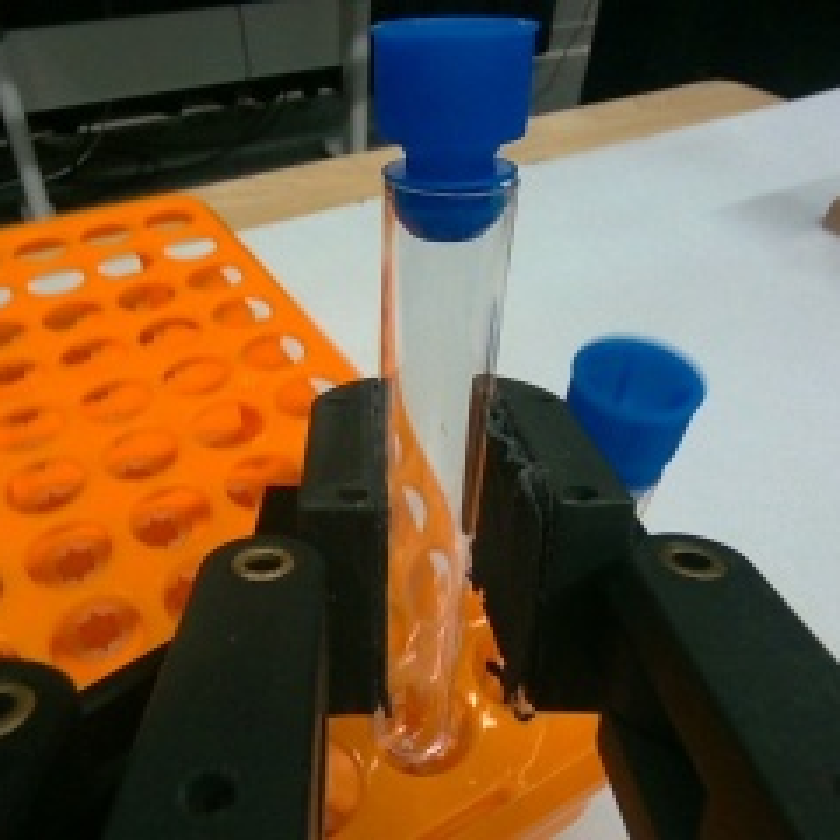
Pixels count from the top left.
The camera is separated from the test tube at pixel (449, 61) by 6 cm.
As the crow flies, the blue cap at pixel (635, 393) to the test tube at pixel (449, 61) is 5 cm.
